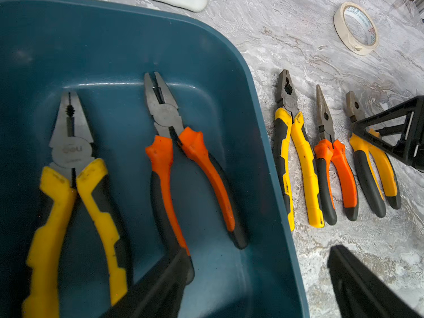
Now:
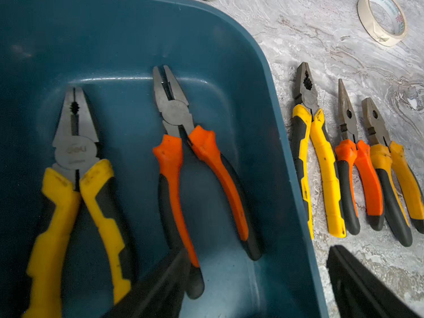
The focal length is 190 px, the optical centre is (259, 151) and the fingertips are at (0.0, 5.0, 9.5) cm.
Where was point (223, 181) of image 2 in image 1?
[211, 177]
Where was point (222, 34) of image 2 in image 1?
[208, 45]
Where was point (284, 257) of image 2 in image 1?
[268, 246]
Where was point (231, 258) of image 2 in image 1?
[219, 248]
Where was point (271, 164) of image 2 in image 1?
[254, 161]
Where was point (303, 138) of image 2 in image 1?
[284, 139]
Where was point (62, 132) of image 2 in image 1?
[58, 133]
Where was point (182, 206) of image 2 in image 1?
[173, 201]
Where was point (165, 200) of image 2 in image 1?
[157, 195]
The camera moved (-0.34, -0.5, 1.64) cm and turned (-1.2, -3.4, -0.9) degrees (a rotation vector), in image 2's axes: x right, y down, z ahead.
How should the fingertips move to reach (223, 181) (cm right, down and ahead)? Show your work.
In image 1: (211, 177)
Lens distortion: small
Corrected for the turn = (211, 177) rotated by (1.2, 3.4, 0.9) degrees = (223, 172)
Disparity in y = 172 - 181 = -9 px, too small to triangulate
Estimated depth ≈ 14.9 cm
Right of the camera ≈ -2.8 cm
Down from the camera ≈ 2.2 cm
From the fingertips = (right, down, depth) - fingertips = (-2.8, 2.2, 14.9) - (0.0, 5.0, 9.5) = (-2.8, -2.8, 5.4) cm
Between the fingers? no
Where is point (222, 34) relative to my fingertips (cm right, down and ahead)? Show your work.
In image 1: (208, 45)
Lens distortion: small
Corrected for the turn = (208, 45) rotated by (1.2, 3.4, 0.9) degrees = (221, 41)
Disparity in y = 41 - 34 = 7 px, too small to triangulate
Estimated depth ≈ 13.5 cm
Right of the camera ≈ -2.6 cm
Down from the camera ≈ -7.8 cm
From the fingertips = (right, down, depth) - fingertips = (-2.6, -7.8, 13.5) - (0.0, 5.0, 9.5) = (-2.6, -12.8, 4.0) cm
Between the fingers? no
